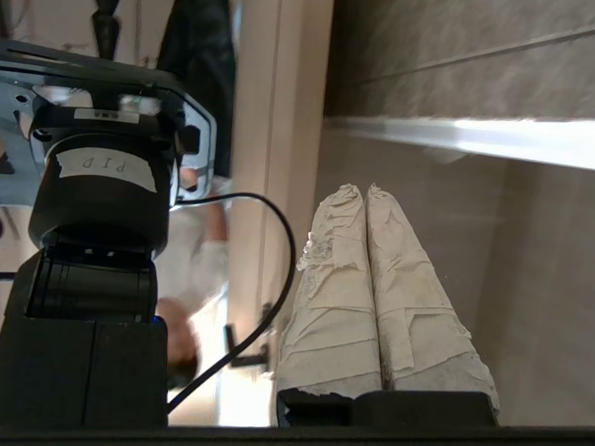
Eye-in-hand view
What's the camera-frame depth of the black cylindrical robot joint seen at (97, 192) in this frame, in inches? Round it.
10 inches

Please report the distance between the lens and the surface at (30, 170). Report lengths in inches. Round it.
12 inches

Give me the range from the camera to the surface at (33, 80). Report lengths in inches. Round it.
11 inches

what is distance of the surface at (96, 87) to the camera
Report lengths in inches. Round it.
11 inches

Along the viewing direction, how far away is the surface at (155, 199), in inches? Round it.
11 inches

